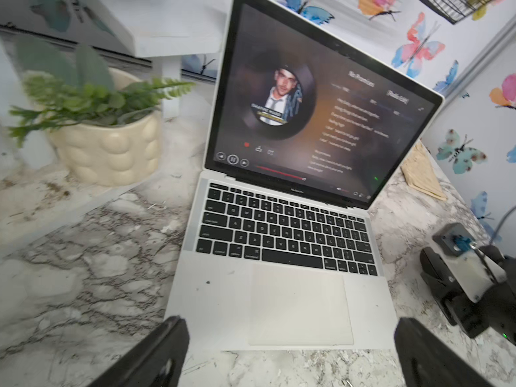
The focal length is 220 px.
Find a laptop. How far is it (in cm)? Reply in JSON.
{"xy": [319, 121], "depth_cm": 30.2}
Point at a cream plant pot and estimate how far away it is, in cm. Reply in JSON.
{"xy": [112, 156], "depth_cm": 22.3}
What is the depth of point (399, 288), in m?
0.37
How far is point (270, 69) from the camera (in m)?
0.26
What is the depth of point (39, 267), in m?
0.21
